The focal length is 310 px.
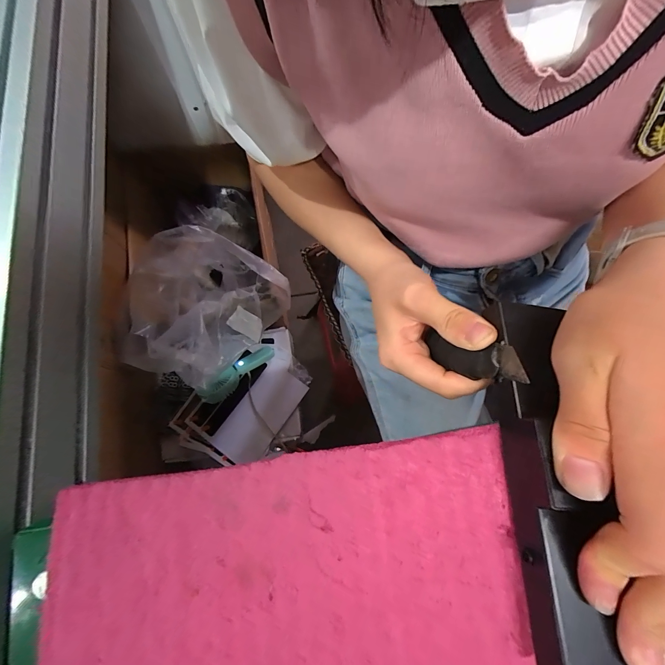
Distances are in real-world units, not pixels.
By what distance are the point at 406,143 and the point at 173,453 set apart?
0.831m

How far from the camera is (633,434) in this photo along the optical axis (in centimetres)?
11.9

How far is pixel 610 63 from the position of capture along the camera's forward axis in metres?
0.149

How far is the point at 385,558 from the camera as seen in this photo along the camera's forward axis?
0.149 meters

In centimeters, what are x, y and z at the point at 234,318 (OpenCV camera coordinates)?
(-20.7, -3.0, 66.0)

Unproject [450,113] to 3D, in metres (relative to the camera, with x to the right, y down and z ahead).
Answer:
(0.071, -0.132, 0.189)

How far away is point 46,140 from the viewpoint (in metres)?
0.234

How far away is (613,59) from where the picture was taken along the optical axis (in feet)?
0.486

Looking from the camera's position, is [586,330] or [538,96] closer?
[586,330]

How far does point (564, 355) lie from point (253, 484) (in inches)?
6.37

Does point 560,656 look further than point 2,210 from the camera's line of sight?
No

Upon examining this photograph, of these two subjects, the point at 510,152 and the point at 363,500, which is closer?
the point at 363,500

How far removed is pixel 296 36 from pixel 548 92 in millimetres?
139

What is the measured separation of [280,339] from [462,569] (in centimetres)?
72.9

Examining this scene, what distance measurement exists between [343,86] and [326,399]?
0.845 meters

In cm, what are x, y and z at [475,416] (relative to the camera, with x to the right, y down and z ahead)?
(17.2, 10.1, 37.5)

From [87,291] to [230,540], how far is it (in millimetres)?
230

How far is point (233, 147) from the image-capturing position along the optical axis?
871 mm

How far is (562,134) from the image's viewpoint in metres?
0.182

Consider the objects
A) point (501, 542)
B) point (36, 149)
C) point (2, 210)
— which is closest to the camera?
point (501, 542)

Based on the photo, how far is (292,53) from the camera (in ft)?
0.602

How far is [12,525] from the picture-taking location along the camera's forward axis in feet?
0.552

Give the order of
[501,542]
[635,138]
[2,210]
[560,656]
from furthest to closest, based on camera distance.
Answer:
[2,210] > [635,138] > [501,542] > [560,656]
